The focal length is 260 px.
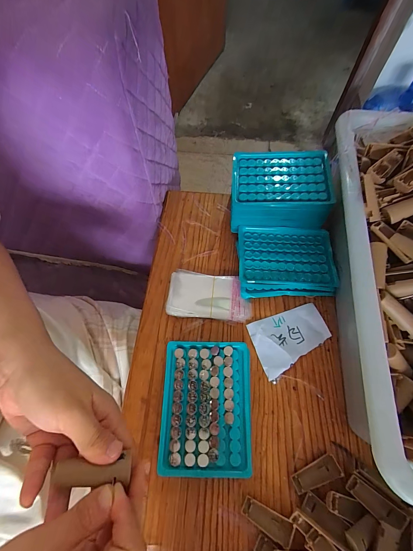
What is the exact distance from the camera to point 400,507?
237 mm

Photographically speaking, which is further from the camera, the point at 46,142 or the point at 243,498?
the point at 46,142

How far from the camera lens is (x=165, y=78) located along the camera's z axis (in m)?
0.381

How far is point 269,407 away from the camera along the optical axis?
29.9 cm

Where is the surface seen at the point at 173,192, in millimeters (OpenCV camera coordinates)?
(-56, -143, 445)

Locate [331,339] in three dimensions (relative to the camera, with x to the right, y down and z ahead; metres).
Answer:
(0.160, 0.081, 0.329)

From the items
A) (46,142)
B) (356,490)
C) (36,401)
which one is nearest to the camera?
(36,401)

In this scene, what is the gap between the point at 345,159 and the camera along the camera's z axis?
0.288 meters

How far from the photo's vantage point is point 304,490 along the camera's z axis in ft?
0.846

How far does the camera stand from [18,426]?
0.197 metres

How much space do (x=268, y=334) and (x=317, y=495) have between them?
0.163 m

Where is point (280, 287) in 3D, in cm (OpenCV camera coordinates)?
(9.9, 1.6, 34.7)

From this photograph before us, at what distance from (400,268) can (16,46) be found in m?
0.424

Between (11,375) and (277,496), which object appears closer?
(11,375)

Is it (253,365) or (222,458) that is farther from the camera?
(253,365)

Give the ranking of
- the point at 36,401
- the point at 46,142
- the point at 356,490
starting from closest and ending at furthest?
the point at 36,401 < the point at 356,490 < the point at 46,142

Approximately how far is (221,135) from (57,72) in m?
1.167

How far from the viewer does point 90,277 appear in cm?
48.6

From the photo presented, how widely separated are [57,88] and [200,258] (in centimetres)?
24.8

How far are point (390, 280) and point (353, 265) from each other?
4.3 centimetres

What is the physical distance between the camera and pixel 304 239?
37.4 cm

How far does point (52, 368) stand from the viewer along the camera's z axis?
190 millimetres

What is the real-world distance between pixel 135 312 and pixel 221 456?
230 millimetres
